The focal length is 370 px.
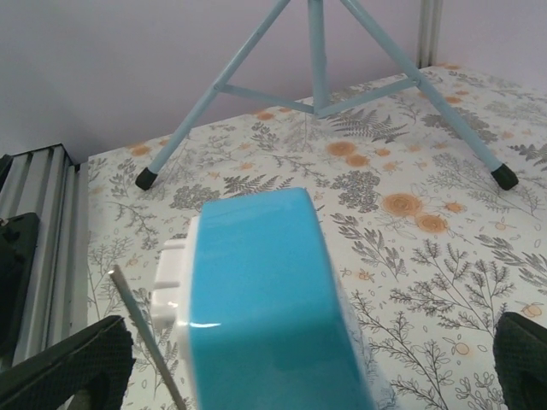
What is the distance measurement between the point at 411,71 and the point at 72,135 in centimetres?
52.8

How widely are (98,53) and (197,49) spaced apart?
144 millimetres

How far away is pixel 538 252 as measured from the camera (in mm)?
303

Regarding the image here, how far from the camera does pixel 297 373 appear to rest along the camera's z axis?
6.0 centimetres

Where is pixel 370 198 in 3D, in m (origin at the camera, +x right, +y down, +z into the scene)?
(0.109, -0.007, 0.402)

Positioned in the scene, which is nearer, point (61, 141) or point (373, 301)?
point (373, 301)

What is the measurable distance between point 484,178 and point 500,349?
37.3cm

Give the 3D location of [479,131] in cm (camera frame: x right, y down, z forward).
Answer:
(28.8, -10.3, 48.8)

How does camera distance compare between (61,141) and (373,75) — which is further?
(373,75)

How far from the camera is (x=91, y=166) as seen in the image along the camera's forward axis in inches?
22.06

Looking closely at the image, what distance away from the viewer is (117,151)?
0.588 m

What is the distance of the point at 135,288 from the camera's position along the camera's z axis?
13.58 inches

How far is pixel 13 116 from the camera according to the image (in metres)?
0.582

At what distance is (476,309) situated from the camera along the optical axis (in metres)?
0.269

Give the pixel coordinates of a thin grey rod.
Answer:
(144, 337)

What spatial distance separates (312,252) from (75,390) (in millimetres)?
58

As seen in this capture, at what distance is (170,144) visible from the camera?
0.466m

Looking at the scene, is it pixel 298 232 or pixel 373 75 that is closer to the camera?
pixel 298 232
